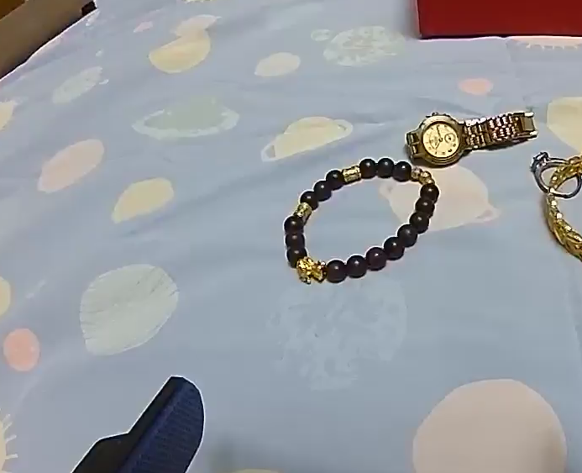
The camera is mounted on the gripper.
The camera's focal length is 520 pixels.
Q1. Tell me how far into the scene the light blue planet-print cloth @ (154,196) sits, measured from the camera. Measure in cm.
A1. Approximately 25.8 centimeters

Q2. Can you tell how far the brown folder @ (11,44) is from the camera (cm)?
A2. Approximately 48.6 centimeters

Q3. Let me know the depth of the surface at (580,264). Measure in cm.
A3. Approximately 17.1 centimeters

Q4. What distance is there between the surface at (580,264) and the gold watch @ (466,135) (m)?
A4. Approximately 0.083 meters

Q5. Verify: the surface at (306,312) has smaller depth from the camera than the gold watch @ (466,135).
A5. Yep

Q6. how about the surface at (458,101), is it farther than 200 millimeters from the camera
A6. Yep

